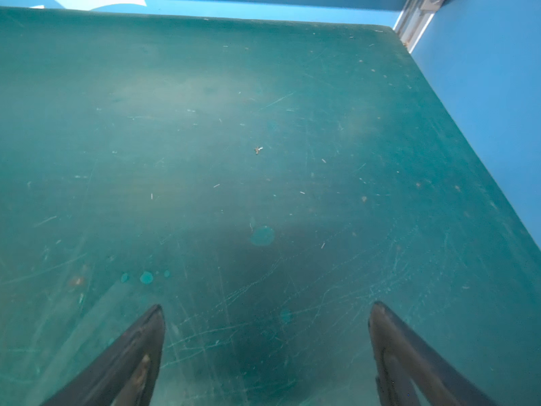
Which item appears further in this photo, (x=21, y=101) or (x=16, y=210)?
(x=21, y=101)

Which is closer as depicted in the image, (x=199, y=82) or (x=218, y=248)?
(x=218, y=248)

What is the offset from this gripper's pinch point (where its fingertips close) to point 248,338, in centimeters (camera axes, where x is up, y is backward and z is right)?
(-3.6, -5.5, -1.1)

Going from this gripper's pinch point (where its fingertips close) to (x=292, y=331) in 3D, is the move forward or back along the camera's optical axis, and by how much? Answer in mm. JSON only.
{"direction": "forward", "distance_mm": 60}

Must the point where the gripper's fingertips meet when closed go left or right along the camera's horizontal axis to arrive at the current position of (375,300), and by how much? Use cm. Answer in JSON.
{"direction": "right", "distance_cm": 8.0}

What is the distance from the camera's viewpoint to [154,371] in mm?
91

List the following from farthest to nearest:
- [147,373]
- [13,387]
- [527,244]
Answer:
[527,244], [13,387], [147,373]

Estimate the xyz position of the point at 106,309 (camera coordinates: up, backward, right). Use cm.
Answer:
(-6.5, -14.9, -10.9)

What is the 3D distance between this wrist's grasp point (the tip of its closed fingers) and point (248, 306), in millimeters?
68

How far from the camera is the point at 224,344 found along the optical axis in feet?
0.49

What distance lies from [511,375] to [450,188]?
139 mm

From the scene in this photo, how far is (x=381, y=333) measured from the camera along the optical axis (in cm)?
9.4

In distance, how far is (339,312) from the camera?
167mm

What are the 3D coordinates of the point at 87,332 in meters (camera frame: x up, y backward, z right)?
(-0.076, -0.142, -0.115)

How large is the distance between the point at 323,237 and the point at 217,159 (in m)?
0.12

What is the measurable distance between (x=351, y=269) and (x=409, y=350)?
0.11 meters

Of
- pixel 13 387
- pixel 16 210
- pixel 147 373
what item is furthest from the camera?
pixel 16 210

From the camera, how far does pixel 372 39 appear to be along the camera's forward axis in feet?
1.20

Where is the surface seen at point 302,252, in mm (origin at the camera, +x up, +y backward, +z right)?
(-35, -183, 25)

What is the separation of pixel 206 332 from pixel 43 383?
91mm

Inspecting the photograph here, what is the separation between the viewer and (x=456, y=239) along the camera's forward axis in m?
0.21

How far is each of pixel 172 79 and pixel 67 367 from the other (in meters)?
0.26

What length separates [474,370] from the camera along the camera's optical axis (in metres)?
0.16

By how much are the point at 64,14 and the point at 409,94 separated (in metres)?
0.49

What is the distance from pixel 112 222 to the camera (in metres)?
0.17

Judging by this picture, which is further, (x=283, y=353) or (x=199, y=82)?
(x=199, y=82)

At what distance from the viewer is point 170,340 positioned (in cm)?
14.7
